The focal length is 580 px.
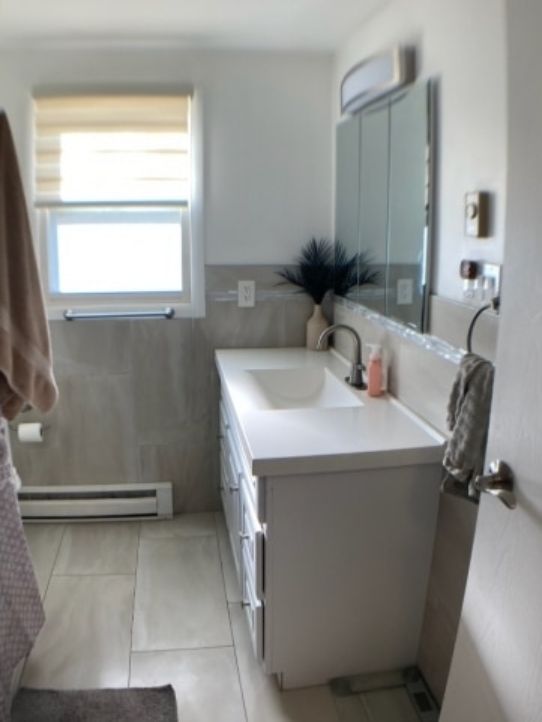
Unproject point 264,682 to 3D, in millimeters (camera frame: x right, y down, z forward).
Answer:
(-19, 1014, 1870)

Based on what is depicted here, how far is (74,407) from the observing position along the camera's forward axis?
2734 mm

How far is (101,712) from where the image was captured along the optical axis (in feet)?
5.76

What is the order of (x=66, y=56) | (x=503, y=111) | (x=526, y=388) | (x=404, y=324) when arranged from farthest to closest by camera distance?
(x=66, y=56) → (x=404, y=324) → (x=503, y=111) → (x=526, y=388)

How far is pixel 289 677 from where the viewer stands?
1829 mm

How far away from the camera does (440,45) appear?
1645 millimetres

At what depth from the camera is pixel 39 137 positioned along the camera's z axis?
251cm

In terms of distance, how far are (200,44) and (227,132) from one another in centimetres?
37

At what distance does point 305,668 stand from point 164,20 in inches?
91.4

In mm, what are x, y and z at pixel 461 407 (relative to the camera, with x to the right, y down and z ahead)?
(448, 109, 1371)

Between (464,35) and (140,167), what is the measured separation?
1.53 metres

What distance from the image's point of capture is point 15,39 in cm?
234

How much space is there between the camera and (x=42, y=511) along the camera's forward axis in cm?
280

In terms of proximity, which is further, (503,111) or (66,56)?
(66,56)

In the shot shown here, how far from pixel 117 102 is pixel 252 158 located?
2.09 ft

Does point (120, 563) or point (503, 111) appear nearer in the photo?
point (503, 111)

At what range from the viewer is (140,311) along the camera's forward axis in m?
2.70

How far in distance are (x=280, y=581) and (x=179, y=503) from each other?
51.3 inches

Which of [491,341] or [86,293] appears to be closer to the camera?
[491,341]

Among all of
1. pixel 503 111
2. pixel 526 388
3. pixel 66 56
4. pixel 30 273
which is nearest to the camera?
pixel 526 388

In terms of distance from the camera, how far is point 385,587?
179 centimetres

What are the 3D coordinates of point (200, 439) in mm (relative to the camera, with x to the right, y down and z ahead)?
(-346, 380, 2847)

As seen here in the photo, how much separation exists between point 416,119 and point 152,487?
2013mm
